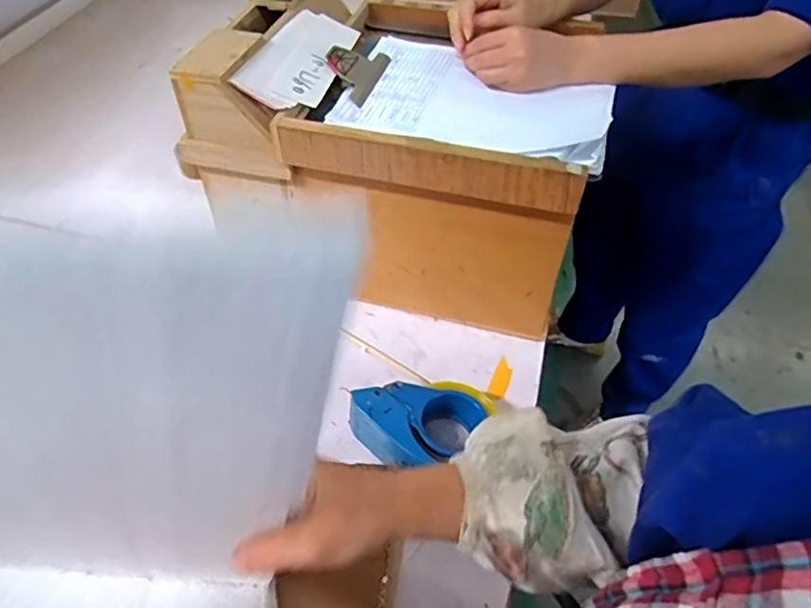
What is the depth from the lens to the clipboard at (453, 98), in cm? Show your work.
Opposite edges: (338, 97), (605, 150)
True size across the line of sight ≈ 31.6 cm
Size in pixels = √((605 − 338)² + (150 − 97)²) = 272 px
Focal length ≈ 590 px
Distance from the camera = focal length × true size / size in pixels = 590 × 31.6 / 272 = 68.5 cm
